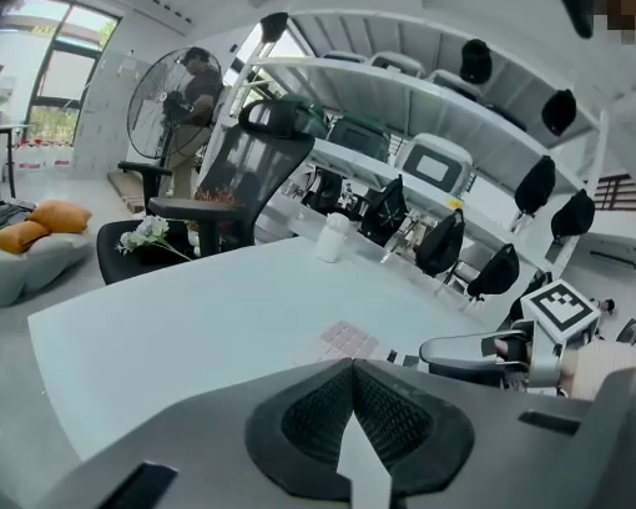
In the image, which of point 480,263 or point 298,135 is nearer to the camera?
point 298,135

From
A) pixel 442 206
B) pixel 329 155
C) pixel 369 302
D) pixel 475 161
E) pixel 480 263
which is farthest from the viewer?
pixel 480 263

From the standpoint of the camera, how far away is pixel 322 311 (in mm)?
309

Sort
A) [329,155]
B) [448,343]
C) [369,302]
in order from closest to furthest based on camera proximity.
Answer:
1. [448,343]
2. [369,302]
3. [329,155]

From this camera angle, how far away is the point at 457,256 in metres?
0.593

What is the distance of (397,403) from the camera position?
2.44 inches

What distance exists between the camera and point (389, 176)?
2.252ft

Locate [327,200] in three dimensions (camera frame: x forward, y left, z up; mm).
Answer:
(1701, -79, 497)

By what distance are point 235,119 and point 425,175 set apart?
1.073 meters

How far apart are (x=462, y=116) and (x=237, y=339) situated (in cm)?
111.9

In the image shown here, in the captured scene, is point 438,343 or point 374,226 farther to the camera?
point 374,226

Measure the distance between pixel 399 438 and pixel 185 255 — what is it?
75.7cm

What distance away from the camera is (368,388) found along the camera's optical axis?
8.2 centimetres

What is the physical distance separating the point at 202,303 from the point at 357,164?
739mm

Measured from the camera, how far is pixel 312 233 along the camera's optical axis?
85.4 cm

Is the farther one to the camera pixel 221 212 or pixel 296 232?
pixel 296 232

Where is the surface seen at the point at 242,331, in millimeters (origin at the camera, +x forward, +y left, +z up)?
(213, 93, -90)

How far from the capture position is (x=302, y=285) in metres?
0.368

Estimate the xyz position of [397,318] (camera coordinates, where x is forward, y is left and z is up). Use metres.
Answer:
(0.377, -0.174, -0.143)

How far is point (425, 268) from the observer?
25.57 inches

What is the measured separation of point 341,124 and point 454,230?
72.9 cm

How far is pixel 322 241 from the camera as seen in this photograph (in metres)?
0.527

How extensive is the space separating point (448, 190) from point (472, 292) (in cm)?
44.0
